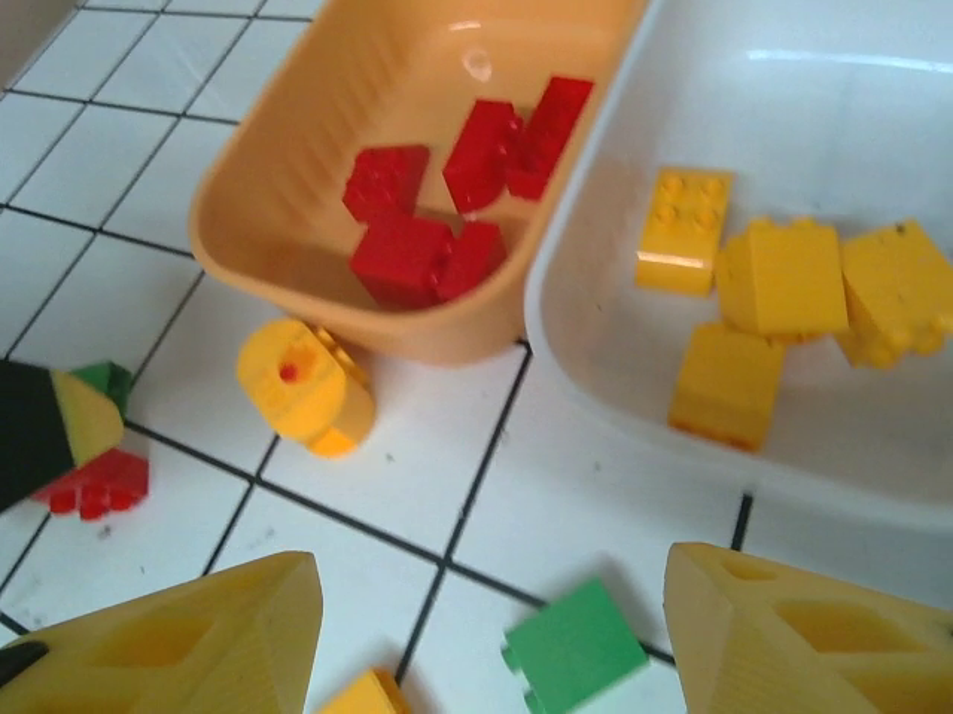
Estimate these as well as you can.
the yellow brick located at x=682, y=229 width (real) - 3 cm
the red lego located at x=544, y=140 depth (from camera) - 28 cm
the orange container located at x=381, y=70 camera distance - 34 cm
